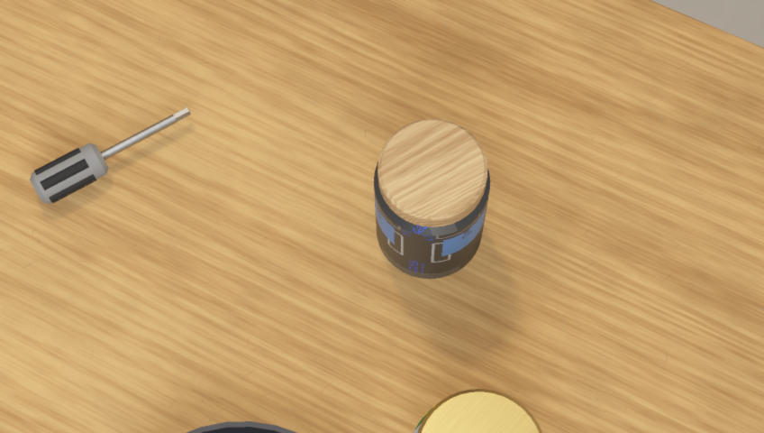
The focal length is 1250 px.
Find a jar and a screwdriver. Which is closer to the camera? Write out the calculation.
Jar: at (431, 198), depth ≈ 66.6 cm
Screwdriver: at (87, 163), depth ≈ 76.3 cm
Comparison: 66.6 < 76.3
Closer to the camera: jar
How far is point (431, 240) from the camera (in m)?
0.686
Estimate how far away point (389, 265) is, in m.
0.759
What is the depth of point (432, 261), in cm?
71.9
